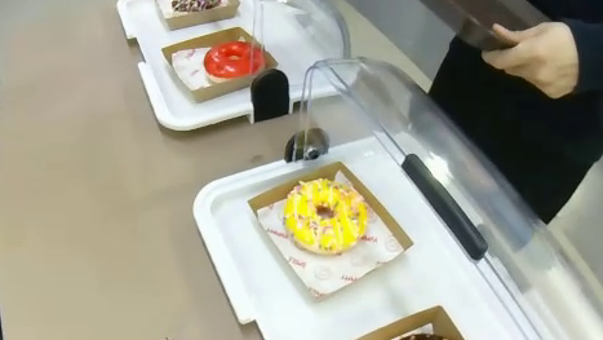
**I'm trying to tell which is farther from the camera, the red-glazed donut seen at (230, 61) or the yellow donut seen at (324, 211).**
the red-glazed donut

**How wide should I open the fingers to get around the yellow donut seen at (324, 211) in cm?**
9.0cm

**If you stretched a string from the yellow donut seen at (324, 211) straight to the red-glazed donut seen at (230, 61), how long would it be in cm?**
30.7cm

